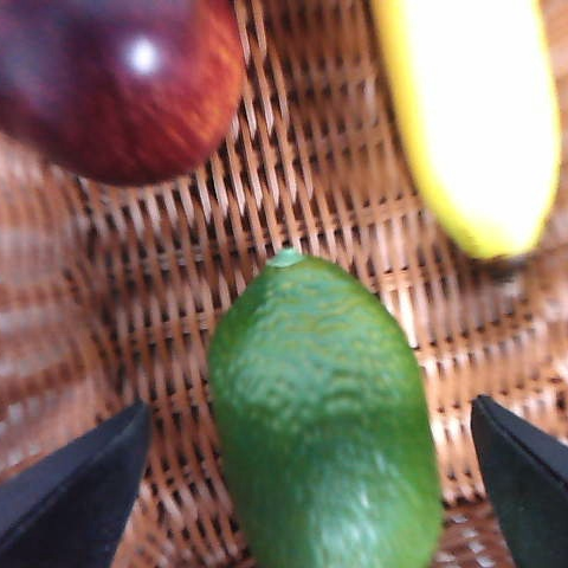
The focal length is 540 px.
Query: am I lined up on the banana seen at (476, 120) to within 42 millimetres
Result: no
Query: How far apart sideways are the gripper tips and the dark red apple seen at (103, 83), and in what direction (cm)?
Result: 4.5 centimetres left
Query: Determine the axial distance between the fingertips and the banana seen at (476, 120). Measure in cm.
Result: 3.6 centimetres
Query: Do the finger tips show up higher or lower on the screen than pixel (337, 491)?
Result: higher
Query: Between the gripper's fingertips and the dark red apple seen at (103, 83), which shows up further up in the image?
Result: the dark red apple seen at (103, 83)
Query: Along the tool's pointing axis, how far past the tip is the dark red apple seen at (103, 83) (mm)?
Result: 15 millimetres
